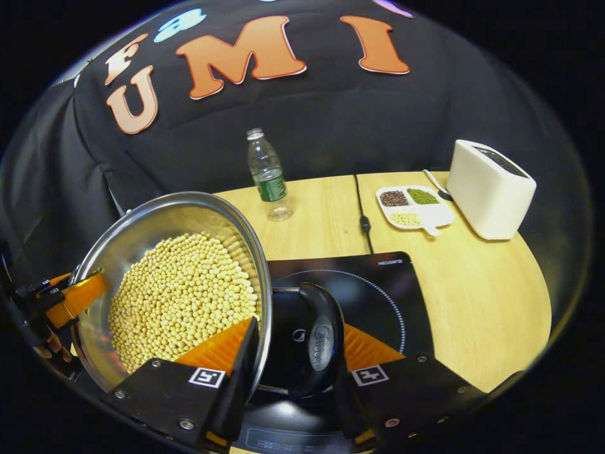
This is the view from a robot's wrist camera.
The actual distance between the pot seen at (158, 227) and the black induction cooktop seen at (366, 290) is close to twenty-eight centimetres.
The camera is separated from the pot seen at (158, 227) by twenty-two centimetres.
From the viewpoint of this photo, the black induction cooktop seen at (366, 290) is twenty-four centimetres away.
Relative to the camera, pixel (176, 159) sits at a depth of sixty-six centimetres.
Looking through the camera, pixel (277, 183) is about forty centimetres away.
